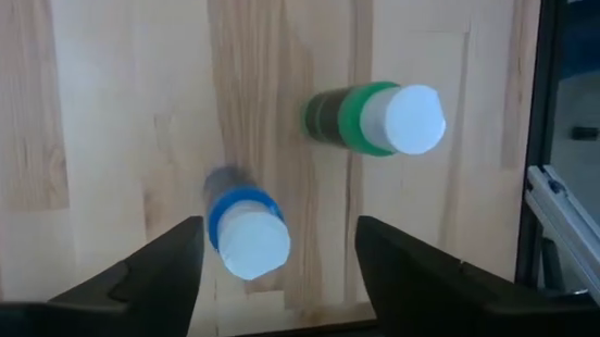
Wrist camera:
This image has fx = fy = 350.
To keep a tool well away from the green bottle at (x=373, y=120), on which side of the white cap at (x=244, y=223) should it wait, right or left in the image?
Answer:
left
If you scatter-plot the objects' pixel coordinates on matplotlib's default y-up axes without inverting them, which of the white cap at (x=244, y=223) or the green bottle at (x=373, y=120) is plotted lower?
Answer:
the green bottle
